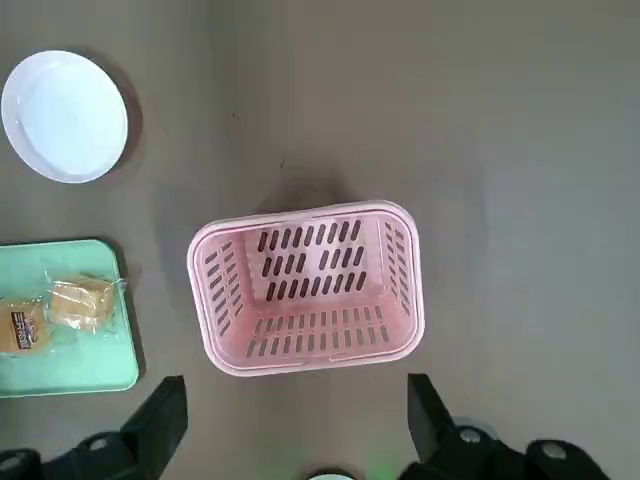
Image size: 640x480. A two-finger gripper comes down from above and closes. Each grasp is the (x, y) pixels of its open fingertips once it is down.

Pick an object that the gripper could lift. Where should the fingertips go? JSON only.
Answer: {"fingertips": [[295, 199], [299, 227]]}

